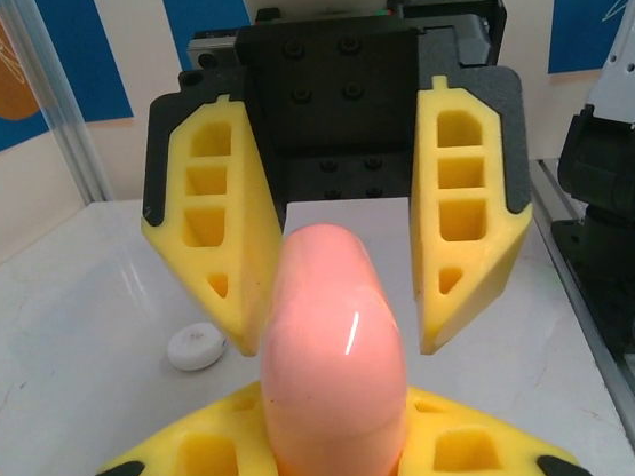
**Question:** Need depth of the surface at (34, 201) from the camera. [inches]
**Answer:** 28.9 inches.

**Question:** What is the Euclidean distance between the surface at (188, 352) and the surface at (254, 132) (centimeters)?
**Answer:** 29.0 centimeters.

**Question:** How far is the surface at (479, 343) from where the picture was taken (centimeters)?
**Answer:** 36.0 centimeters.

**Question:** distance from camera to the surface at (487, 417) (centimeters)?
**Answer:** 7.1 centimeters.

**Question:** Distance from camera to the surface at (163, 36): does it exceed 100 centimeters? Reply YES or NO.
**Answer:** NO.

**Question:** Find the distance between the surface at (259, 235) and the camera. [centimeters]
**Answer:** 12.6 centimeters.

